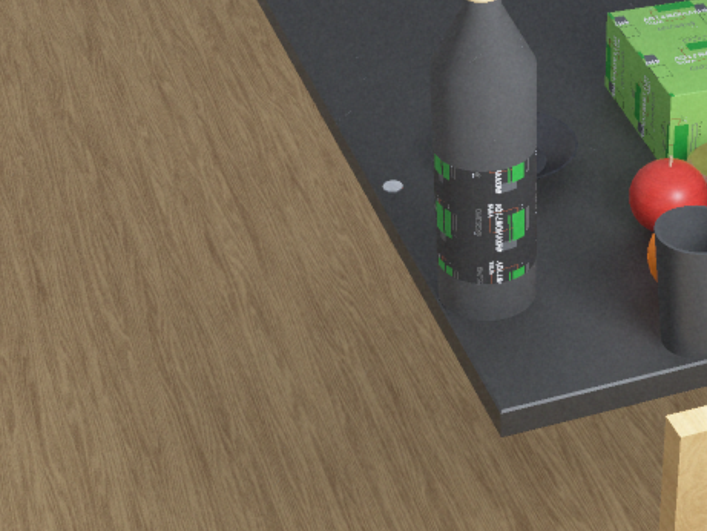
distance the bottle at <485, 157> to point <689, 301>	0.7 feet
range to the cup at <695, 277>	4.4 feet
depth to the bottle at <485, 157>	4.5 feet
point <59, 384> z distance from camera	8.0 feet
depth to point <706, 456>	3.2 feet
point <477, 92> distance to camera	4.4 feet
